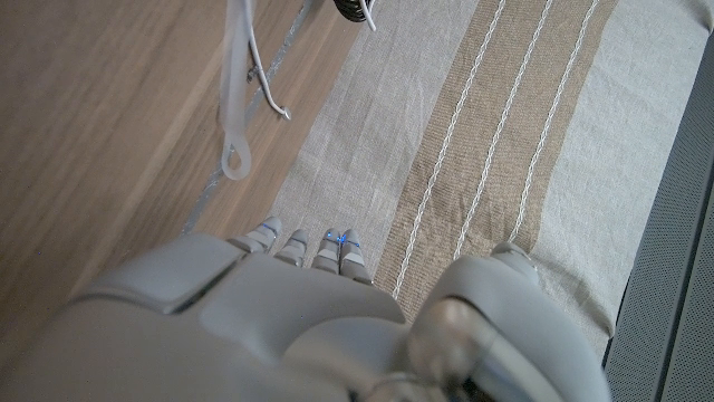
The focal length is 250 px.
(1) Give me the difference in range between the point at [344, 165] and the point at [182, 49], the first being farther. [millimeters] Number only.
Solution: 384
(2) Estimate depth: the point at [194, 210]. [millimeters] Number only.
Solution: 237
(3) Is the point at [205, 36] nearer to the point the photo was taken from than the point at [597, 292]?
Solution: Yes.
(4) Distance from camera: which is greater, the point at [654, 184] or the point at [176, 135]?
Solution: point at [654, 184]
(5) Between the point at [194, 210] and the point at [344, 165], how far is it, in millimeters? Number only.
Solution: 330
(6) Using depth, how far is the point at [654, 184] from the point at [597, 292], in millimeters? Number only.
Solution: 310
